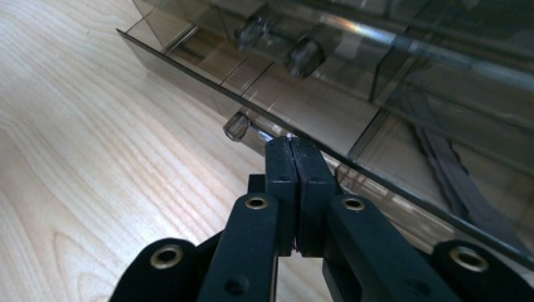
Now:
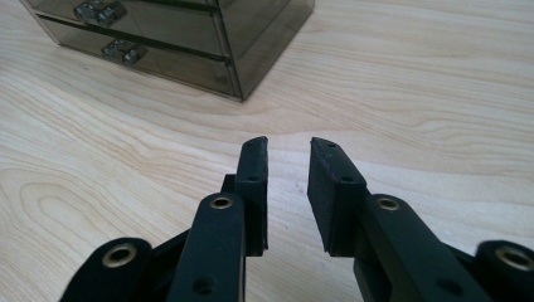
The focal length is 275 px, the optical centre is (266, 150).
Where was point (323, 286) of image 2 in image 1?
out of view
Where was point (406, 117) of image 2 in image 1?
out of view
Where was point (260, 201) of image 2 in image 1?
on the gripper
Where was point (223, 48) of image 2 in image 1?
out of view
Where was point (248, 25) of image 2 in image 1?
out of view
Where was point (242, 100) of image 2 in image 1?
out of view
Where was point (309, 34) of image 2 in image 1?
out of view
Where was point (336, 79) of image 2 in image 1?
out of view
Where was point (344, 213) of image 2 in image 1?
on the gripper
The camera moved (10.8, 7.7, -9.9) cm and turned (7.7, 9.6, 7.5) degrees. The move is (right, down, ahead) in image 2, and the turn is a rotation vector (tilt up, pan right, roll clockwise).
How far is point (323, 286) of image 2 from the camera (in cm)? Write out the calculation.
Same point in image 1: out of view, so can't triangulate
Depth by eye ≈ 12.9 cm
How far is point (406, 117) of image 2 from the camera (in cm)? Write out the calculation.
Same point in image 1: out of view, so can't triangulate
Depth by eye ≈ 17.5 cm
